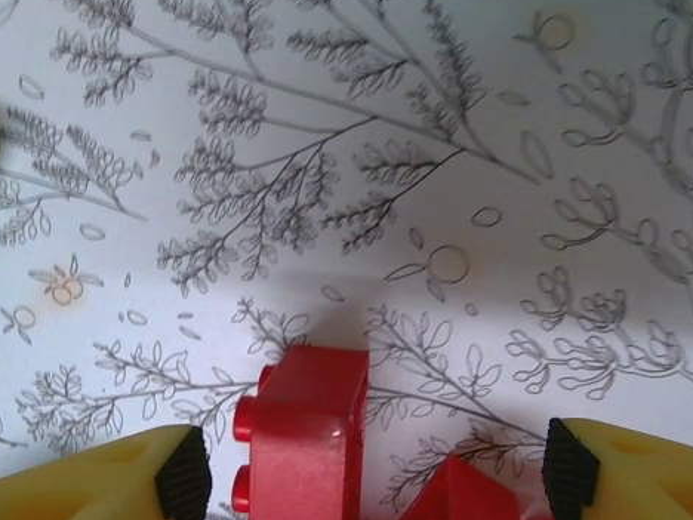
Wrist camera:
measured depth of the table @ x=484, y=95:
0.122 m
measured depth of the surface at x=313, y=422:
0.111 m
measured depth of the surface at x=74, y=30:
0.133 m
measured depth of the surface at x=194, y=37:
0.129 m
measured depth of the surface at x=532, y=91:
0.120 m
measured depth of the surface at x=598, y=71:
0.117 m
